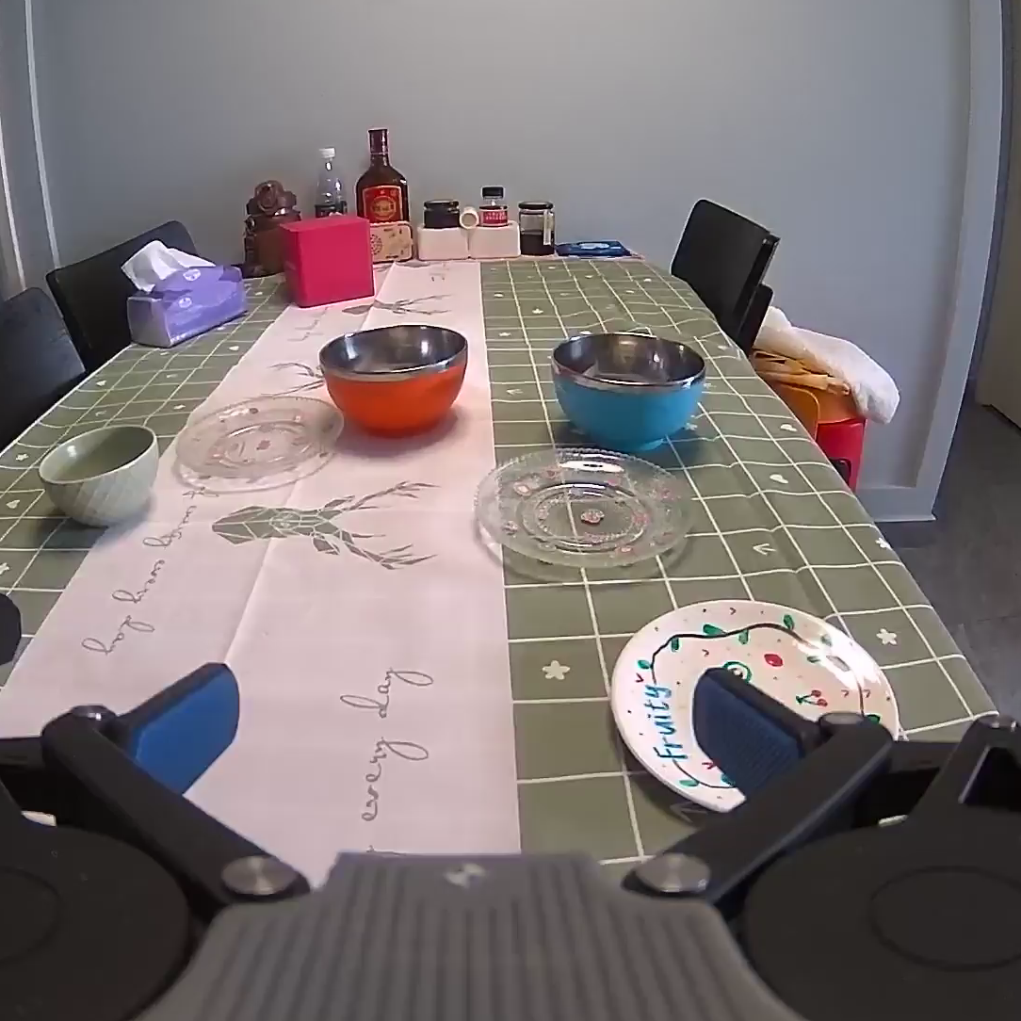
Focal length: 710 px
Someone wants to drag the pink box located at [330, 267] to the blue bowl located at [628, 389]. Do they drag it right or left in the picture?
Right.
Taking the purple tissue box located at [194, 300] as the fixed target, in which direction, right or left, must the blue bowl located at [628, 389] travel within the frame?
Left.
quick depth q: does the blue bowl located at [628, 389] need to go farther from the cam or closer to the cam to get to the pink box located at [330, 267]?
Farther.
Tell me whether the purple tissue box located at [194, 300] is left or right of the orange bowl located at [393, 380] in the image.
Left.
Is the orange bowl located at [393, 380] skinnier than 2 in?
No.
